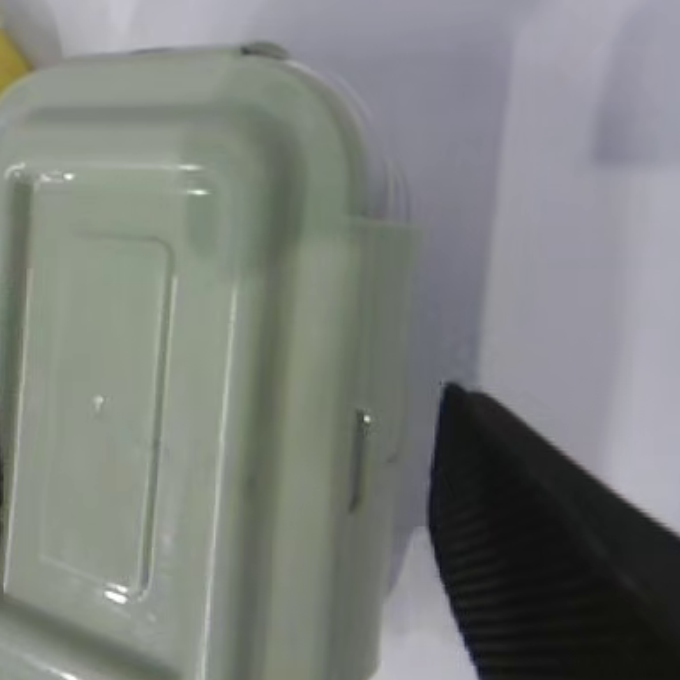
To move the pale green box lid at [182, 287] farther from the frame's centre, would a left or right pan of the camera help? Right.
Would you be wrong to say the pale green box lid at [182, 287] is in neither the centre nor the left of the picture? Yes.
